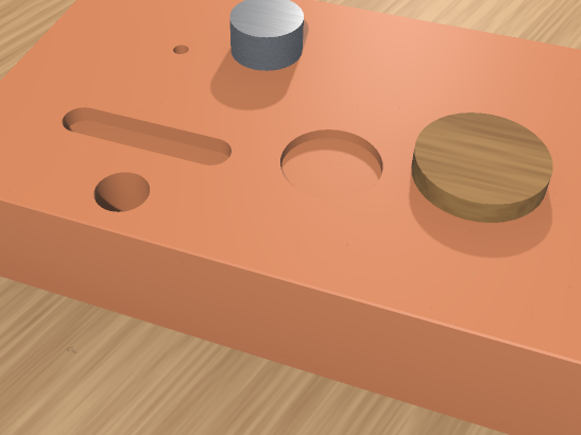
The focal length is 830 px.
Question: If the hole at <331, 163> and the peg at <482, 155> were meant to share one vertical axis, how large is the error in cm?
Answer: 4.1

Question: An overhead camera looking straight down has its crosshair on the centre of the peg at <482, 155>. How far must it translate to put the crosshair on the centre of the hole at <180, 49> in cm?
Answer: 10.7

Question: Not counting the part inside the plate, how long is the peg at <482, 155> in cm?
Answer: 0.7

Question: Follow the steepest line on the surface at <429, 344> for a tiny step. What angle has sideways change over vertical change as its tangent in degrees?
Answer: 0

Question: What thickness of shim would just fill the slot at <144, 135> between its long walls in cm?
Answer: 1.2

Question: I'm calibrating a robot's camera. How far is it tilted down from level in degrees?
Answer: 47

